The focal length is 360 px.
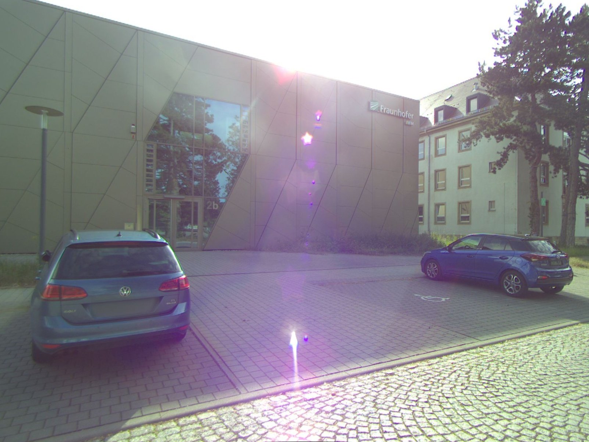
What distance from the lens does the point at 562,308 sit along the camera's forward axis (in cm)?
729

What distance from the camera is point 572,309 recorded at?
711cm

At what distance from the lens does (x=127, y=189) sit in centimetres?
1663

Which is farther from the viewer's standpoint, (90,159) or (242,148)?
(242,148)

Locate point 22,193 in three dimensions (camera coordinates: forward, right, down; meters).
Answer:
(14.92, -10.82, -1.06)

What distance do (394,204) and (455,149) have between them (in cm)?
1643

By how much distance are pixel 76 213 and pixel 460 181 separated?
33.6m

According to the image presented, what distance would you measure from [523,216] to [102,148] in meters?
32.4

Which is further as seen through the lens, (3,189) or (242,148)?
(242,148)

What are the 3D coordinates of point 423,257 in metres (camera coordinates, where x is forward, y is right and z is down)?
(11.27, 4.08, 1.11)

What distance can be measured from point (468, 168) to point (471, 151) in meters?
1.62

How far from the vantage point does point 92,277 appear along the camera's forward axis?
3.83m

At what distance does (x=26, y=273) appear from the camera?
9030 millimetres

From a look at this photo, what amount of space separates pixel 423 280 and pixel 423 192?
104ft

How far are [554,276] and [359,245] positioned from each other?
423 inches

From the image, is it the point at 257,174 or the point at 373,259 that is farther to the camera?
the point at 257,174

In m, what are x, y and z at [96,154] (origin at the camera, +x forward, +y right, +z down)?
(16.13, -8.57, -2.77)

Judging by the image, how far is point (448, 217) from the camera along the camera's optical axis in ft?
121

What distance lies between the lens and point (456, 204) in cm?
3584

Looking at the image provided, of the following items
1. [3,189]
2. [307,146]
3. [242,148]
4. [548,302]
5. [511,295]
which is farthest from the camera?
[307,146]

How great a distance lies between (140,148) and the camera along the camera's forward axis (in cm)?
1691

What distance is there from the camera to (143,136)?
17.0m

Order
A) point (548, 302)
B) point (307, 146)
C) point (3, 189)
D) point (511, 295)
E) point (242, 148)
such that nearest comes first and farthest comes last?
point (548, 302)
point (511, 295)
point (3, 189)
point (242, 148)
point (307, 146)
